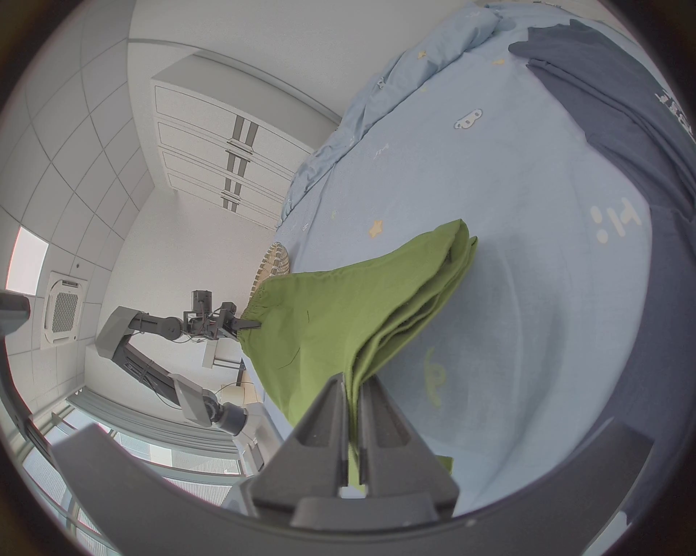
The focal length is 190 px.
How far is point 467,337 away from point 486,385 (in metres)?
0.042

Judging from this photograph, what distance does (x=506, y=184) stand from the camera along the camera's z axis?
14.3 centimetres

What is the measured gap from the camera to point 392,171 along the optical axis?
12.85 inches

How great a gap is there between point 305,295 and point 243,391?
3418 mm

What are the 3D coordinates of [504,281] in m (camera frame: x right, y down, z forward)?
(0.130, 0.002, 0.128)

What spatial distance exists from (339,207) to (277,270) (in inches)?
11.09

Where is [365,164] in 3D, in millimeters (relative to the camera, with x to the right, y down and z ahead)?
(48, -302, 447)

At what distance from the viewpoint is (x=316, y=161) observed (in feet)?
2.650

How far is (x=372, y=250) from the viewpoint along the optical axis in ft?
0.971

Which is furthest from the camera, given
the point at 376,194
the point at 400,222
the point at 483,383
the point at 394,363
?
the point at 376,194

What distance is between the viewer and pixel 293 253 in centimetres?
69.3

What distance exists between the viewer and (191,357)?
2533 mm

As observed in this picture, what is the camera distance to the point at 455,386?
0.131 meters

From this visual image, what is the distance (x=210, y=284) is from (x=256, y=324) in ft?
10.678

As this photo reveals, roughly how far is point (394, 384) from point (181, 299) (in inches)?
146.39

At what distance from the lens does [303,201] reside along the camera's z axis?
0.934 m

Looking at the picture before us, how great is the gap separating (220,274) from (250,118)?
2722mm

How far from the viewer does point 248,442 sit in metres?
0.355

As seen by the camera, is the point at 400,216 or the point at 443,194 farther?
the point at 400,216

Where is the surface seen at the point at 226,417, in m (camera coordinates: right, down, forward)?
(-0.318, 0.365, 0.370)

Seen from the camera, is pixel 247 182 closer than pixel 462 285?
No

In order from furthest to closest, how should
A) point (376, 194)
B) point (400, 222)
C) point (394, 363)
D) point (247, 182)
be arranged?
point (247, 182) > point (376, 194) > point (400, 222) > point (394, 363)

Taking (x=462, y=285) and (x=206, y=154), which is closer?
(x=462, y=285)
